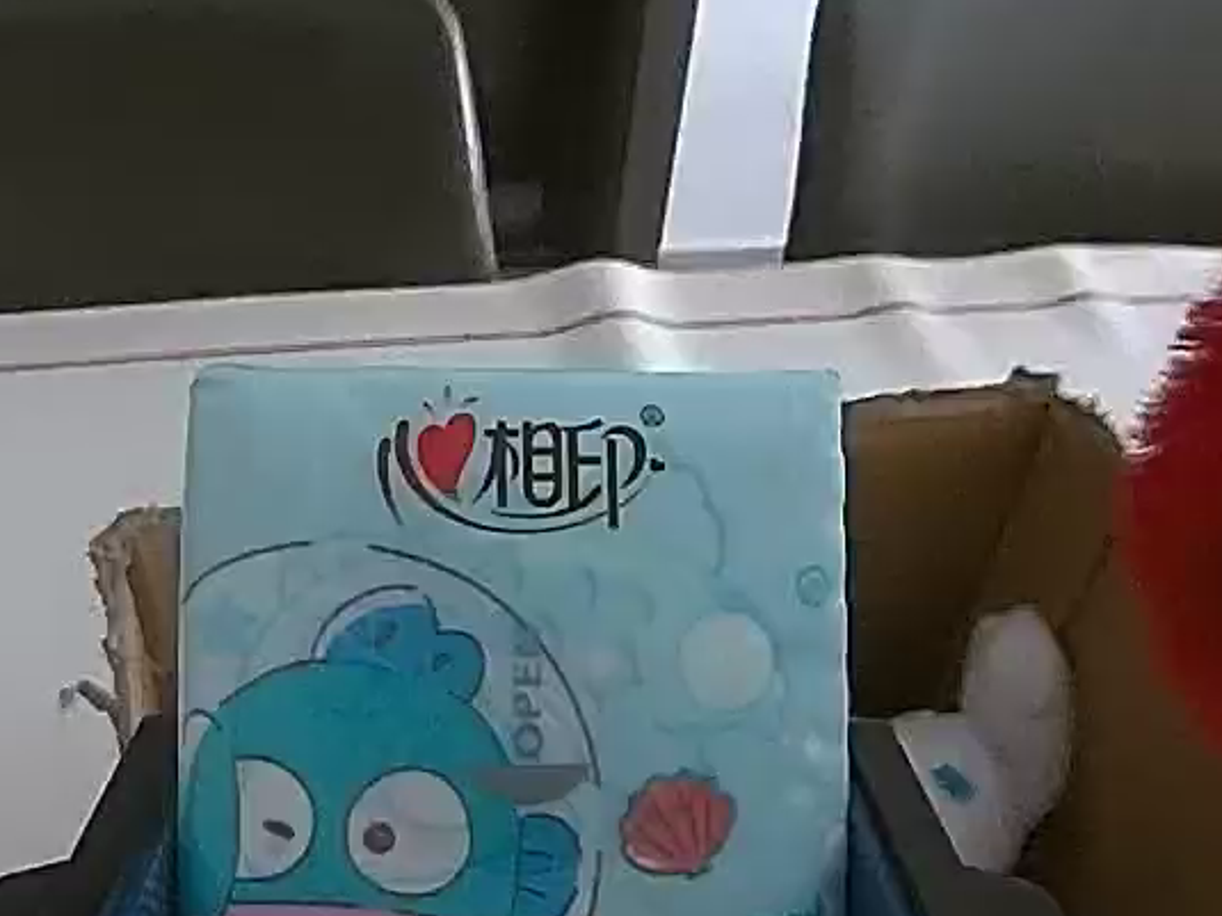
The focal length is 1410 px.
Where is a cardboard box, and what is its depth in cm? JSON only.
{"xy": [978, 499], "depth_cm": 34.4}
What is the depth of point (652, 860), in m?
0.10
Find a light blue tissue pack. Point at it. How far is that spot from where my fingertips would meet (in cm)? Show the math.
Where the fingertips would meet: at (509, 763), depth ≈ 13.1 cm
Light blue tissue pack: at (508, 828), depth ≈ 9.6 cm
Ahead = object depth - fingertip depth = 9.6 - 13.1 = -3.5 cm
Right of the fingertips ≈ 0.0 cm
Down from the fingertips ≈ -0.4 cm
Distance = √(ahead² + right² + down²) = √((-3.5)² + 0.0² + (-0.4)²) = 3.5 cm
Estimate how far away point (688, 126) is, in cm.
154.9
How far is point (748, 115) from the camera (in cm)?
155.4
